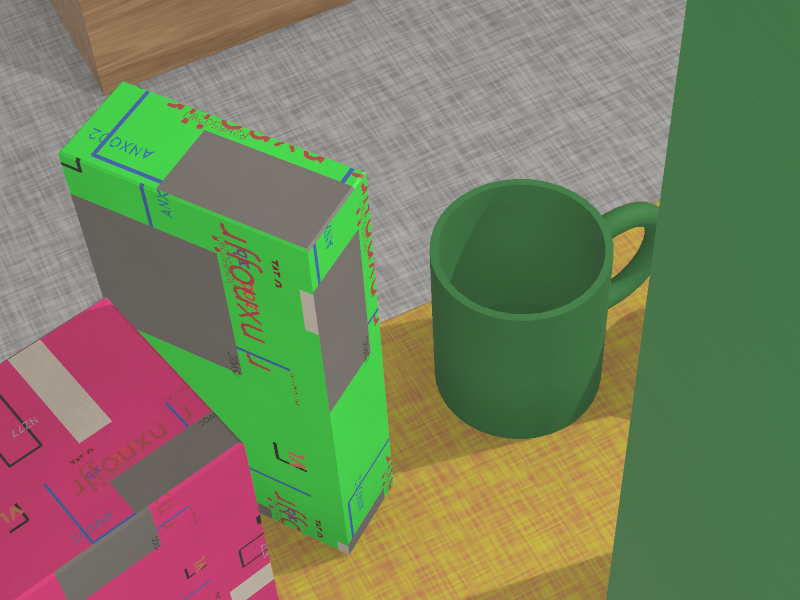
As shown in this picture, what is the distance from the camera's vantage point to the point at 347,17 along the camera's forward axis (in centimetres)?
203.9

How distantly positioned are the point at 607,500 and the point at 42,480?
297mm

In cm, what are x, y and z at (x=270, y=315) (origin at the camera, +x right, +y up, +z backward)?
(-4.1, -0.5, -49.6)

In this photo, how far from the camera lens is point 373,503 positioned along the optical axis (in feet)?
1.99

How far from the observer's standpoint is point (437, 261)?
587 millimetres

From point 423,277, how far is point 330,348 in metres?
1.27

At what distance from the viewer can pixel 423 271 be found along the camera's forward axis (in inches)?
70.01

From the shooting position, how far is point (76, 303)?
177.1cm

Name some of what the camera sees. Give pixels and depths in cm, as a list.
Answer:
- box (247, 294): 49.3 cm

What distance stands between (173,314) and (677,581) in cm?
18.6

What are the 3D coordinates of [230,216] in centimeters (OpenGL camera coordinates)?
(-5.0, 2.5, -46.7)

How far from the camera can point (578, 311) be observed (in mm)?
574

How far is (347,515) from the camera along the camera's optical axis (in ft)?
1.91

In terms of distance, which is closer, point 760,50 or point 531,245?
point 760,50

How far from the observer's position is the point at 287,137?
75.35 inches

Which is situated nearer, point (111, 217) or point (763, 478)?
point (763, 478)

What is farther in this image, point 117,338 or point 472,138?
point 472,138

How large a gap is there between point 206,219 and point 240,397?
0.10m
